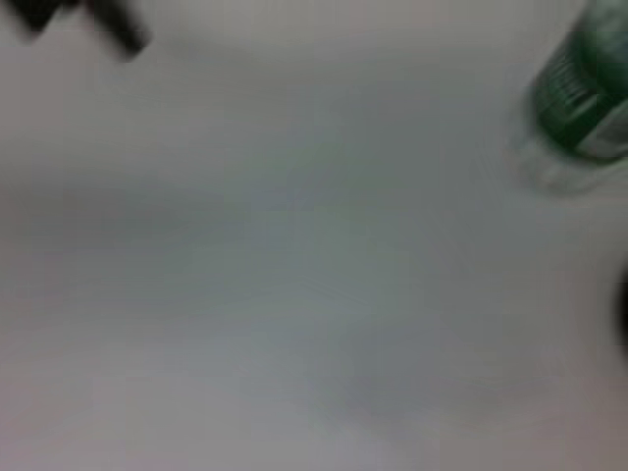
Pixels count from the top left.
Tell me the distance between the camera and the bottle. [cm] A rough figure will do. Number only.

26

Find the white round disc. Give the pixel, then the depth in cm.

Not in view

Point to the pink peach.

Not visible

